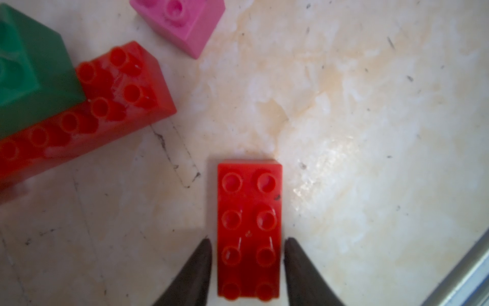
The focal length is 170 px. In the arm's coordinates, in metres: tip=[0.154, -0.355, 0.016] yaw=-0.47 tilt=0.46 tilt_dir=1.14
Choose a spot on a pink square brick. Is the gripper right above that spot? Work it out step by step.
Pink square brick: at (184, 20)
Spot straight below the gripper: (247, 248)
Gap right in the picture ≈ -0.027 m
Gap up in the picture ≈ 0.105 m
Picture right, in the arm's axes = (cos(yaw), sin(yaw)) = (cos(-0.47), sin(-0.47)) = (0.892, -0.453)
Picture up, in the arm's axes = (-sin(yaw), cos(yaw)) = (0.453, 0.892)
Move = gap right × picture right + gap up × picture up = -0.027 × (0.892, -0.453) + 0.105 × (0.453, 0.892) = (0.023, 0.106) m
New position = tip + move = (0.154, -0.355) + (0.023, 0.106) = (0.177, -0.249) m
Length of the move = √(0.023² + 0.106²) = 0.108 m
Lined up (within 0.02 m)? 0.108 ≥ 0.02, so no
